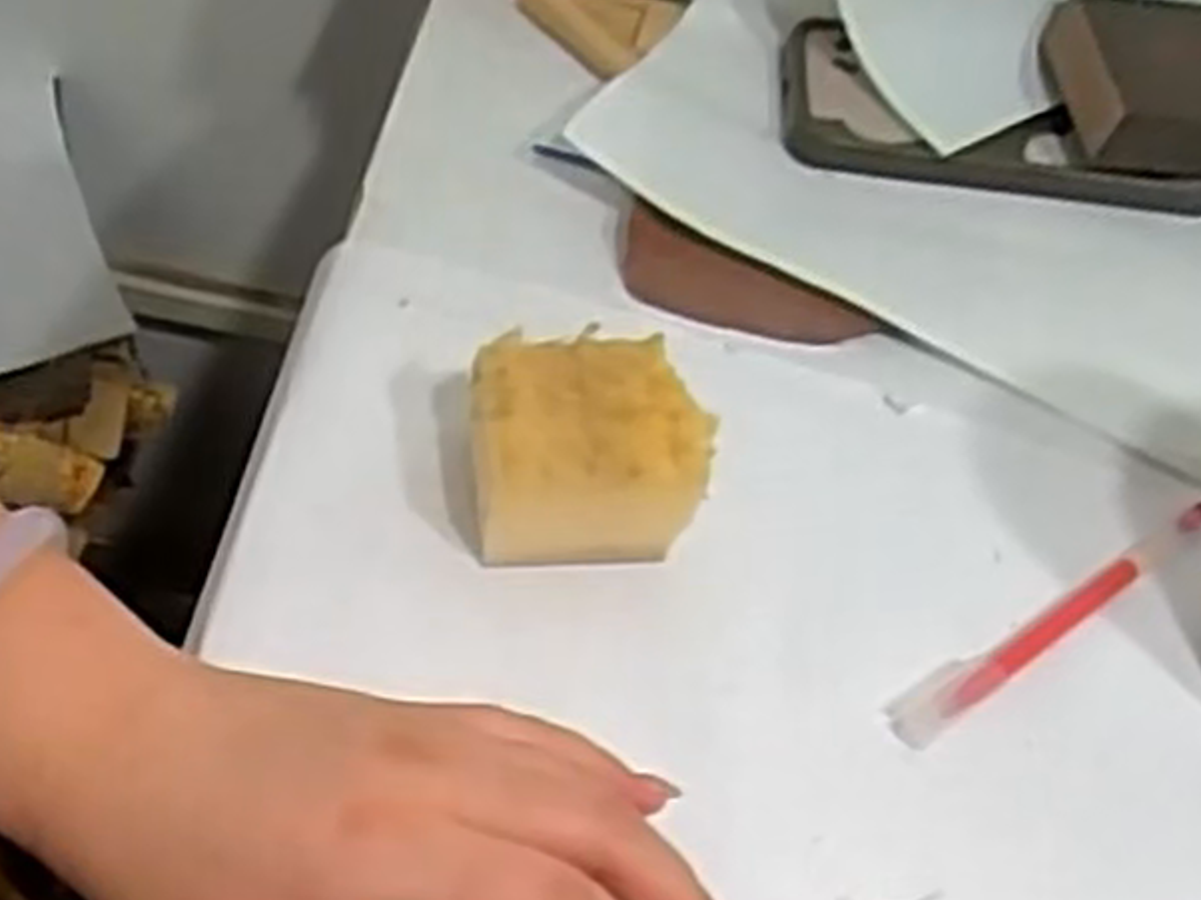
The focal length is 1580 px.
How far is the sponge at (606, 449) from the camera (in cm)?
47.4
